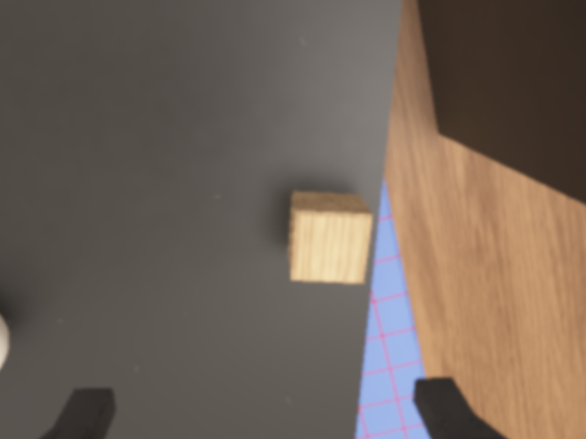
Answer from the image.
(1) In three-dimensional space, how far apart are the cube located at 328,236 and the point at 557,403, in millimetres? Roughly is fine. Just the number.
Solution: 1573
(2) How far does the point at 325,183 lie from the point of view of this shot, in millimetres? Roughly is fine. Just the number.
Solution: 210
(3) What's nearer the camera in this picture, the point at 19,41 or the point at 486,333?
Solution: point at 19,41
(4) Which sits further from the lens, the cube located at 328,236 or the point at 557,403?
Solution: point at 557,403
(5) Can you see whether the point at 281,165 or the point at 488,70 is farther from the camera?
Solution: point at 488,70
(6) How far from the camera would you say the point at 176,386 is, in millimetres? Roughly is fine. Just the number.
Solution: 243
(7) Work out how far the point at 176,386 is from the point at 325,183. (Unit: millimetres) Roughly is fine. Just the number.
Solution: 133
